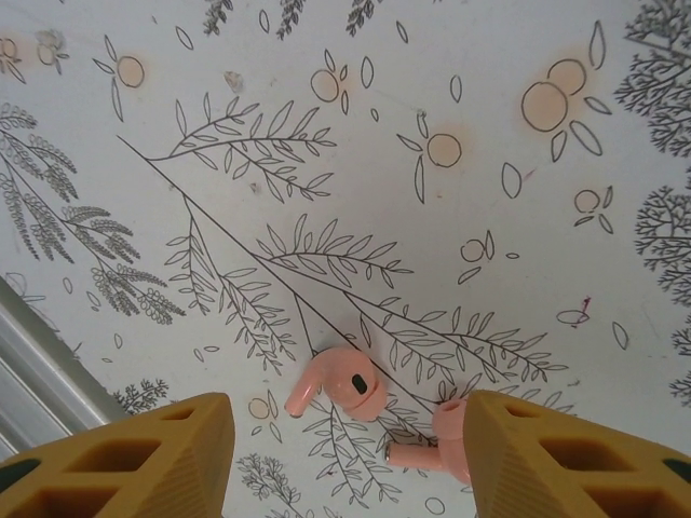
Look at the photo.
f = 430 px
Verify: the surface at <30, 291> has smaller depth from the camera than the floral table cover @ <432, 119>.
No.
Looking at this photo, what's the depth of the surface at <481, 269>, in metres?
Approx. 0.11 metres.
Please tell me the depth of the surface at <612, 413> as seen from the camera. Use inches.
Approx. 4 inches.
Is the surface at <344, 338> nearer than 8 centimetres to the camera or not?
No.
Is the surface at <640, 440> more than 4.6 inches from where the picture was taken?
No.
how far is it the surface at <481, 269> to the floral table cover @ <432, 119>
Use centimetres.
Approx. 4 centimetres.
